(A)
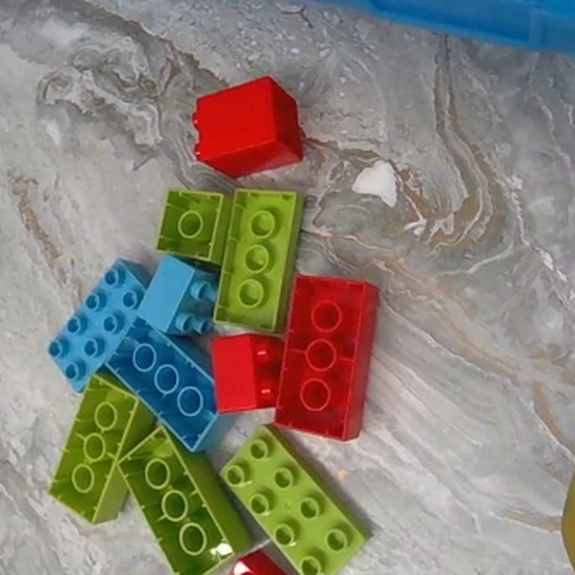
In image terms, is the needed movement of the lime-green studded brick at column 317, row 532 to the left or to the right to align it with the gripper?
Left
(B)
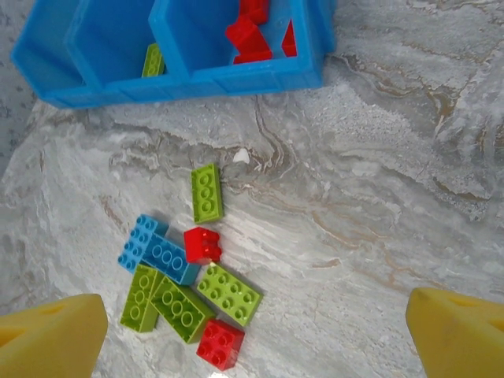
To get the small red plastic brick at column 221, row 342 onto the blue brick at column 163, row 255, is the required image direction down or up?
Up
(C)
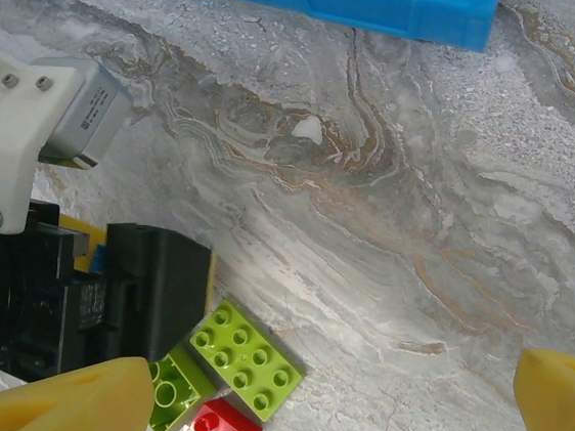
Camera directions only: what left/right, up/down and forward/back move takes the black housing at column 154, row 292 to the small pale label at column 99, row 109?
Left 0.8 in, up 3.0 in, back 0.2 in
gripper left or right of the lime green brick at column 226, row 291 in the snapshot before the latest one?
Right
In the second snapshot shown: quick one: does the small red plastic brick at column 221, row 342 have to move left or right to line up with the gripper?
Right
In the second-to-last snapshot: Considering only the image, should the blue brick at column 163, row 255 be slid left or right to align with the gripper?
Right
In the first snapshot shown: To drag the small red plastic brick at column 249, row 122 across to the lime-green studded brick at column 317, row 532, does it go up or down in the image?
Down
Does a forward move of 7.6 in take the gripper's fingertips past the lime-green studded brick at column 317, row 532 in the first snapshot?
Yes
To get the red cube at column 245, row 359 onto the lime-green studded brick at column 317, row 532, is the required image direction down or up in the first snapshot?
Down
